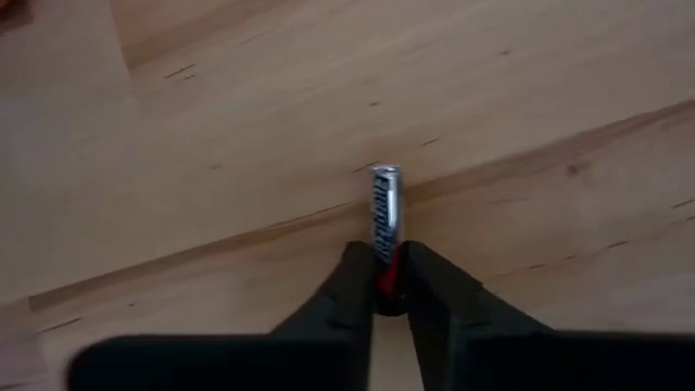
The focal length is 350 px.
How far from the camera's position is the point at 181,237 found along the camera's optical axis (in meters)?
0.11

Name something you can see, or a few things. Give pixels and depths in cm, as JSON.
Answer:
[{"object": "silvery battery", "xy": [386, 205], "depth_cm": 9.4}]

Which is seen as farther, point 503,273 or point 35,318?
point 35,318

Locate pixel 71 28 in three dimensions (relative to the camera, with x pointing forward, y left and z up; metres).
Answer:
(0.114, 0.091, 0.055)

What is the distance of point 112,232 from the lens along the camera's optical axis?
0.11 metres

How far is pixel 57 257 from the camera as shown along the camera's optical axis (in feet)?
0.39

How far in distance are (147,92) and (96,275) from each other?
62mm

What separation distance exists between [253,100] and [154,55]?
1.43 inches

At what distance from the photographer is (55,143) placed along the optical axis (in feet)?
0.38

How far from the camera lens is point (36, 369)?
4.72 inches

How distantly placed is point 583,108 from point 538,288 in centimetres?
5.0

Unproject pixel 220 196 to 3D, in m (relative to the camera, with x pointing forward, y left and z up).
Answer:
(0.108, 0.040, 0.001)

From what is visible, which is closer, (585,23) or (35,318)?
(585,23)

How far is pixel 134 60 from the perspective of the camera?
4.37 inches

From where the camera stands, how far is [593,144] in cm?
9.3

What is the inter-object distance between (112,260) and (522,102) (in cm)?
13.5

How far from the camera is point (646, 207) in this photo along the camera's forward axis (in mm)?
92
